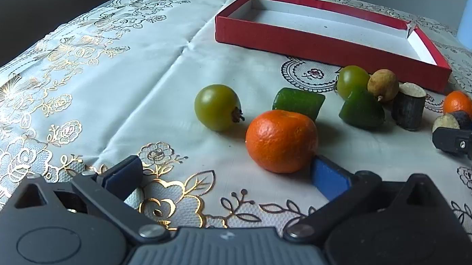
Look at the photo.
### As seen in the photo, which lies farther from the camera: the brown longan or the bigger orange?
The brown longan.

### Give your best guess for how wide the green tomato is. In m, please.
0.033 m.

